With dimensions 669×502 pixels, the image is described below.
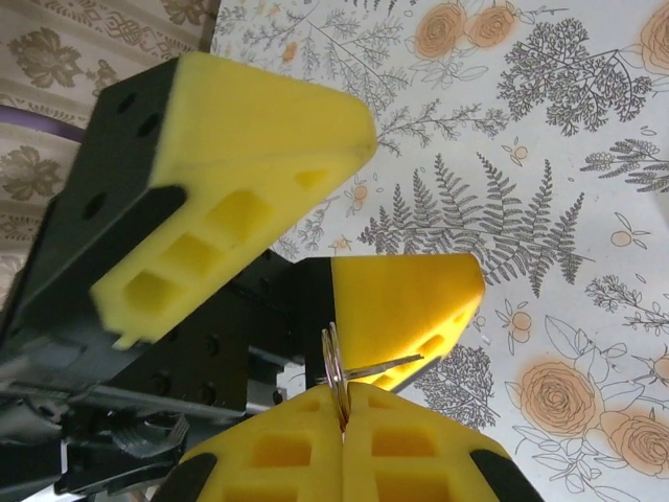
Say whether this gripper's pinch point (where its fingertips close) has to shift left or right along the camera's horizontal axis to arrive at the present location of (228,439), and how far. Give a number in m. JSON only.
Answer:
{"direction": "left", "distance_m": 0.019}

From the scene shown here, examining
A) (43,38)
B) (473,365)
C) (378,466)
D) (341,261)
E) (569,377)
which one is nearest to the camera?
(378,466)

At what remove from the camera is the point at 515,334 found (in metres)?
0.24

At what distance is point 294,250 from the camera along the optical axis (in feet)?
1.24

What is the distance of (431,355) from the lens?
145 mm

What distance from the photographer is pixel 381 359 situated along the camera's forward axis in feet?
0.45

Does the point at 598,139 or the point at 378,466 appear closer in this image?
the point at 378,466

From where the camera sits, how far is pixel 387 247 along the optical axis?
1.004 ft

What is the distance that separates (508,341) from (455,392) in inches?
1.94

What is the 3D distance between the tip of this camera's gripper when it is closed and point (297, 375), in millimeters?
280

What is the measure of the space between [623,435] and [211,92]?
0.24 m

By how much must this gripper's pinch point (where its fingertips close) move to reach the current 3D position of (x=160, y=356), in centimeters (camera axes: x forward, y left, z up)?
(1.5, 4.8, 0.7)

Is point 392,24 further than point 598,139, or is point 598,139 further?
point 392,24

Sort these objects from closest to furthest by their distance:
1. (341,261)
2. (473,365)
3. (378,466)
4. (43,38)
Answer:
(378,466) → (341,261) → (473,365) → (43,38)

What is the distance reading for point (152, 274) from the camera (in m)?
0.08

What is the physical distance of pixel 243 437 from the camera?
0.223 ft

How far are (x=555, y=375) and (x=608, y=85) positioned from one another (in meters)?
0.16

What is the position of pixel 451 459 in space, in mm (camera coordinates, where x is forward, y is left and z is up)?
(61, -17, -32)

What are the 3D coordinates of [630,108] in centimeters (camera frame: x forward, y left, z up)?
(20.8, -15.1, 7.3)

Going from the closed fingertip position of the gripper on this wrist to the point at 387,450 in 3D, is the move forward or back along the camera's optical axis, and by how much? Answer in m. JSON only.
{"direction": "back", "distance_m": 0.023}

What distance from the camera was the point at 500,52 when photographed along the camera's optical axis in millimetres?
259

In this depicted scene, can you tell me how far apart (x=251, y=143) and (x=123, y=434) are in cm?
10.8

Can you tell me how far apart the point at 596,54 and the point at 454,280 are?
0.583 ft

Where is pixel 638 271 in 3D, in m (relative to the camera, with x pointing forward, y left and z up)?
(0.199, -0.149, -0.010)

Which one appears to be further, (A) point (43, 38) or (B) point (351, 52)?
(A) point (43, 38)

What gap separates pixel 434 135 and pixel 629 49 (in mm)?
116

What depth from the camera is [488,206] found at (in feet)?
0.84
